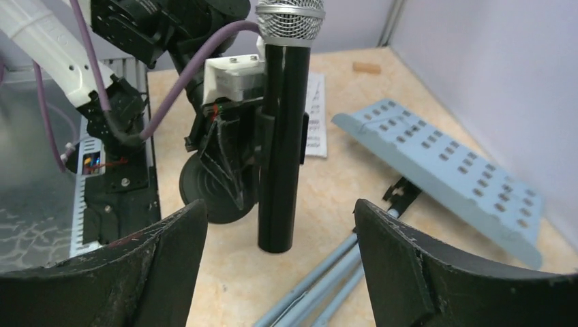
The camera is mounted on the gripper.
> how much further does the gripper need to advance to be level with the black microphone
(in cm) A rough figure will do. Format: JSON
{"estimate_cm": 13}
